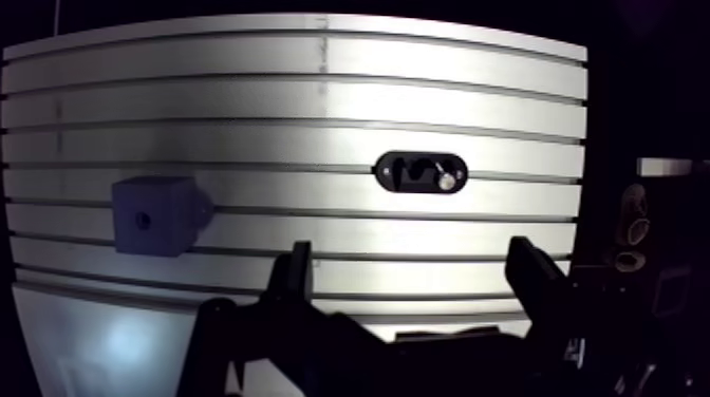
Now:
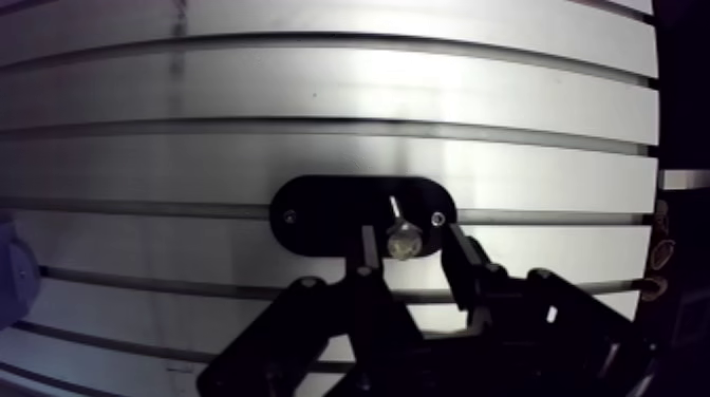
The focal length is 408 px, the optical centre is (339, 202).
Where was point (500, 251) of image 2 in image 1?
[491, 194]
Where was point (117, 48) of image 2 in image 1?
[280, 74]
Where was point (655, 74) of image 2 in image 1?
[586, 97]
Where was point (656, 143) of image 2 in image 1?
[585, 137]
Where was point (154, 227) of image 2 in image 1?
[305, 178]
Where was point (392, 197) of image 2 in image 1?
[437, 163]
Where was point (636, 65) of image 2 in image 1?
[573, 93]
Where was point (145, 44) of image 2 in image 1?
[299, 74]
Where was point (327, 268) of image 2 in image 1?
[402, 200]
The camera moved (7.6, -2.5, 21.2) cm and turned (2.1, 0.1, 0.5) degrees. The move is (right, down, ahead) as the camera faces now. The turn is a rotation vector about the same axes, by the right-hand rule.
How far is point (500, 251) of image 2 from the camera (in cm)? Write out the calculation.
Same point in image 1: (491, 194)
Lens distortion: too large to triangulate
Depth by eye ≈ 23.6 cm
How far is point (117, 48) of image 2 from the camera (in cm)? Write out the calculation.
Same point in image 1: (280, 74)
Lens distortion: too large to triangulate
Depth by eye ≈ 21.9 cm
